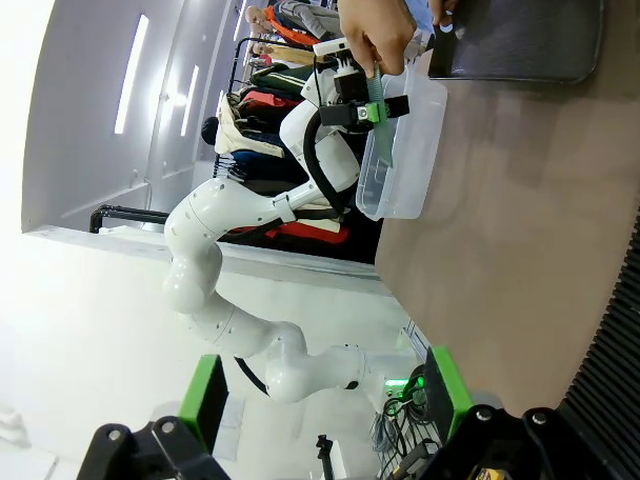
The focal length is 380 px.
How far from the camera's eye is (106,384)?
2.028 m

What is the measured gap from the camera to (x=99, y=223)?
6.780 ft

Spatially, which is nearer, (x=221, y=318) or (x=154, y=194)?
(x=221, y=318)

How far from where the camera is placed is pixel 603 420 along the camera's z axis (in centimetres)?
24.4

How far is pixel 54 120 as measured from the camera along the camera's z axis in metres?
1.846

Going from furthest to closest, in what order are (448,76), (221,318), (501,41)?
1. (221,318)
2. (448,76)
3. (501,41)

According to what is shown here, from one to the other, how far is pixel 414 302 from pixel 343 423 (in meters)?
1.868

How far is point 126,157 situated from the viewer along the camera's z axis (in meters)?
3.296

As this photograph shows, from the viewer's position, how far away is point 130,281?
1.872m

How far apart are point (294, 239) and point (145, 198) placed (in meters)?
2.568

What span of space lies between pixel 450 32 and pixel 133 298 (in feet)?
6.355

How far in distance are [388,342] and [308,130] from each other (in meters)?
1.761

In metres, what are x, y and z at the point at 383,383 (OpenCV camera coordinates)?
(0.162, 0.364, 0.909)

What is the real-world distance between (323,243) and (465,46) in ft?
5.956

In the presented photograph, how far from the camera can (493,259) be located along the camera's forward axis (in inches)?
19.80

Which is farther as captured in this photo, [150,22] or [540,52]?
[150,22]

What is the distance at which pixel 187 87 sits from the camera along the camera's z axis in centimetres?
479.7

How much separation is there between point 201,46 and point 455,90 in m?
5.368

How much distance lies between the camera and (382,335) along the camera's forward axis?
2100 mm

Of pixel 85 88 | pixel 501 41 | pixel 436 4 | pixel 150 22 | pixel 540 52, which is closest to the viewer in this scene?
pixel 540 52

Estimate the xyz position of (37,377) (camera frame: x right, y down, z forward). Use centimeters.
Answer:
(-194.8, 93.0, 197.1)

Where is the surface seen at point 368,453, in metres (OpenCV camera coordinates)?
(0.163, 0.704, 1.114)
